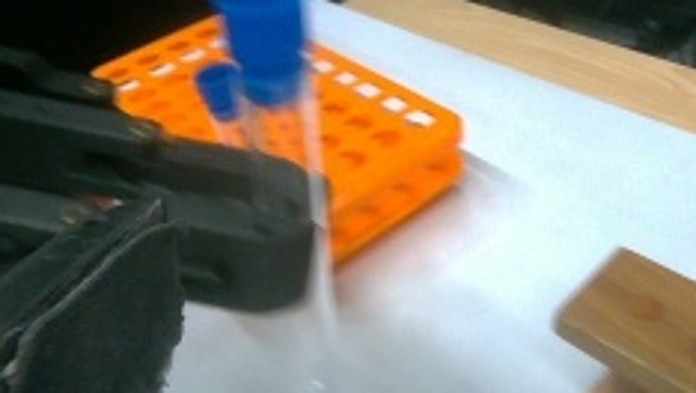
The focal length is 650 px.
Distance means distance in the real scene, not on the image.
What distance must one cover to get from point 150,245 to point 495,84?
383 mm

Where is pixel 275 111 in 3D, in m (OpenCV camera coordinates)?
(-0.013, -0.016, 0.124)

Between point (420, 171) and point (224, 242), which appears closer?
point (224, 242)

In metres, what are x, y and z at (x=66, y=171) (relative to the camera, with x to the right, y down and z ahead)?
(-0.067, -0.006, 0.161)

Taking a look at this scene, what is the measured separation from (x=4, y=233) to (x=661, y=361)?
151mm

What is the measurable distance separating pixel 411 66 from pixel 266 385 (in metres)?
0.271

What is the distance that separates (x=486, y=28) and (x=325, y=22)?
13.7cm

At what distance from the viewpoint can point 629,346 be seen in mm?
165

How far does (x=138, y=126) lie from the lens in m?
0.159

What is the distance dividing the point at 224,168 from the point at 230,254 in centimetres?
2.5

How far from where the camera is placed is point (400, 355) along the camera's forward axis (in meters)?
0.281

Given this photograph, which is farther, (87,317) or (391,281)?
(391,281)

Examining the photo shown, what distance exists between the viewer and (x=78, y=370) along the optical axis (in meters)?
0.068

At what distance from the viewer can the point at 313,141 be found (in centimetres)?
13.2

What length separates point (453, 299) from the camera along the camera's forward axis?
29.9 cm

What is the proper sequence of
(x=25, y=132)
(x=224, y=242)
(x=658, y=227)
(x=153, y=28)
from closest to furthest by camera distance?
(x=224, y=242)
(x=25, y=132)
(x=658, y=227)
(x=153, y=28)

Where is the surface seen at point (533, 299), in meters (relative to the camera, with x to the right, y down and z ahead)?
(0.085, 0.047, 0.289)

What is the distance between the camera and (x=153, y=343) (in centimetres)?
8.2

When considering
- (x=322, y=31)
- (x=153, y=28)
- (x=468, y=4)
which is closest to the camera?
(x=322, y=31)

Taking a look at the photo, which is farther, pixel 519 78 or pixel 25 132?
pixel 519 78

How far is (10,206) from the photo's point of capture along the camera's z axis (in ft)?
0.414

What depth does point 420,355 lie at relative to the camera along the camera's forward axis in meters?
0.279

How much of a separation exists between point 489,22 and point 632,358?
432 millimetres
